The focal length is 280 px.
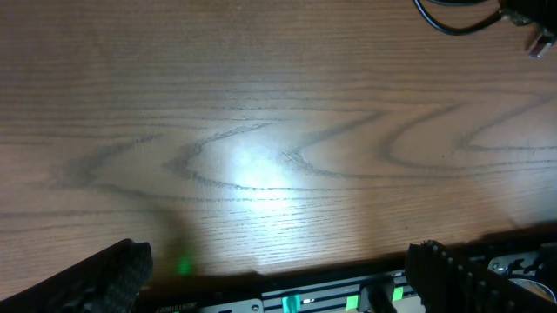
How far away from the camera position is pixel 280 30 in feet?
0.765

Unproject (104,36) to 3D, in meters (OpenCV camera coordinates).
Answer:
(-0.135, -0.092, 0.215)

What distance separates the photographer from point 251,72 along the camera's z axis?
0.800 feet

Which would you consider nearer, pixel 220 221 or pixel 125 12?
pixel 125 12

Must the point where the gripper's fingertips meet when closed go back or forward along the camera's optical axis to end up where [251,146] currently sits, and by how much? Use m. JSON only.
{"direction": "forward", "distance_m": 0.179}

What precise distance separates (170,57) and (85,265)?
0.640ft

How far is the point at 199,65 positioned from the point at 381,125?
183 mm

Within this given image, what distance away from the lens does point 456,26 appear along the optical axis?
255 millimetres

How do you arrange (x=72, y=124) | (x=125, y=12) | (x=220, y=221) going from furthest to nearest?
(x=220, y=221) → (x=72, y=124) → (x=125, y=12)

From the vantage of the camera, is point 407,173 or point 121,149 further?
point 407,173

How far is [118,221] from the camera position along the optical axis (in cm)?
28.6

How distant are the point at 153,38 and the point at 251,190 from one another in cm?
16.4

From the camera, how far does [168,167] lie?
0.269 metres

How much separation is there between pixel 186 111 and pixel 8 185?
0.176 m

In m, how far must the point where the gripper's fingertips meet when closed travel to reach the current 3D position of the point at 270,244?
0.247

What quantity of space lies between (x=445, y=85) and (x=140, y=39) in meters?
0.280

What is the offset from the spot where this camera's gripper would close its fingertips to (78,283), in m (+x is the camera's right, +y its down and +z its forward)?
(-0.047, -0.004, -0.028)

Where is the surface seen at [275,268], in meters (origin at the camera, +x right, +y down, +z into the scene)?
(-0.006, 0.138, 0.350)

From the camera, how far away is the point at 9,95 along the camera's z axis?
0.222m

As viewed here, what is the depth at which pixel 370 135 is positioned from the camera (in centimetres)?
28.9

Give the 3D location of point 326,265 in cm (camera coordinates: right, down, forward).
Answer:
(5.9, 14.0, 36.2)

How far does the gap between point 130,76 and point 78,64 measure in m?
0.038

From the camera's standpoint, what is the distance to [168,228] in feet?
0.983

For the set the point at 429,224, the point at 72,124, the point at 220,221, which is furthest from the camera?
the point at 429,224

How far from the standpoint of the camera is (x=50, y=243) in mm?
285

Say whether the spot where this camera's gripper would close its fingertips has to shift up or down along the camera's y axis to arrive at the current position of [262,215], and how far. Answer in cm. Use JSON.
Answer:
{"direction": "down", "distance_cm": 3.0}

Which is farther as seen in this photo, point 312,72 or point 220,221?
point 220,221
